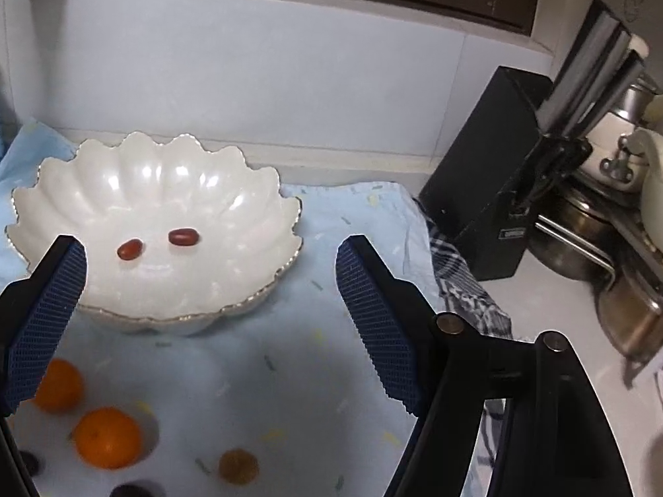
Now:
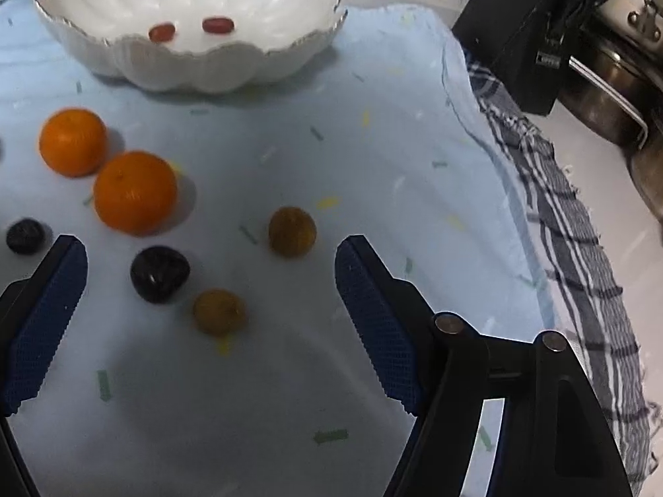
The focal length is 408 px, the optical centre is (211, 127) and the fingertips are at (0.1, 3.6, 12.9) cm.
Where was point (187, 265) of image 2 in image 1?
out of view
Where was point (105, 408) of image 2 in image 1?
out of view
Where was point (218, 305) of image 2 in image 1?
out of view
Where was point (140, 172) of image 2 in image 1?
[113, 430]
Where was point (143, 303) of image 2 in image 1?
out of view
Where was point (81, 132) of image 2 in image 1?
[61, 384]
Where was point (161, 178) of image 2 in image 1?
[129, 432]
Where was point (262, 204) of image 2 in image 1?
[216, 439]
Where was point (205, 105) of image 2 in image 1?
[168, 338]
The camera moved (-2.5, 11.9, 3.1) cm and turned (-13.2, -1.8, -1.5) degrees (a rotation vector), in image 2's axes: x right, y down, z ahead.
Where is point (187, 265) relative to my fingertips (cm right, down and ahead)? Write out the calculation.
Same point in image 1: out of view, so can't triangulate
Depth ≈ 18.9 cm
Right of the camera ≈ -1.1 cm
Down from the camera ≈ 6.7 cm
From the fingertips = (right, down, depth) - fingertips = (-1.1, 6.7, 18.9) - (0.1, 3.6, 12.9) = (-1.2, 3.1, 6.0) cm
Would the fingertips close on that exact spot? no
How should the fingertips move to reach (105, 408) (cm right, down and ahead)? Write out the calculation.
Same point in image 1: out of view, so can't triangulate
Depth ≈ 14.0 cm
Right of the camera ≈ -4.5 cm
Down from the camera ≈ 12.1 cm
From the fingertips = (right, down, depth) - fingertips = (-4.5, 12.1, 14.0) - (0.1, 3.6, 12.9) = (-4.6, 8.5, 1.1) cm
Would the fingertips close on that exact spot? no
